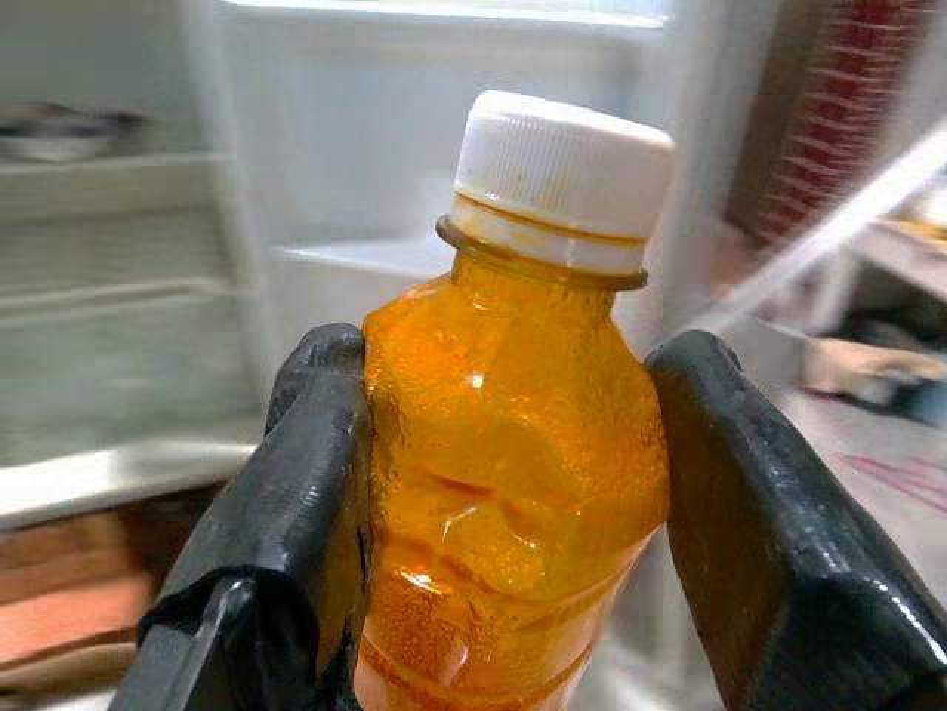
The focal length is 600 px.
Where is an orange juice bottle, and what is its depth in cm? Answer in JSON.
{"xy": [511, 473], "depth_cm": 7.7}
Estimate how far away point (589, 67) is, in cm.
42.8
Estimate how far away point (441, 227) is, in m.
0.082
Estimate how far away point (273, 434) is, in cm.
7.1
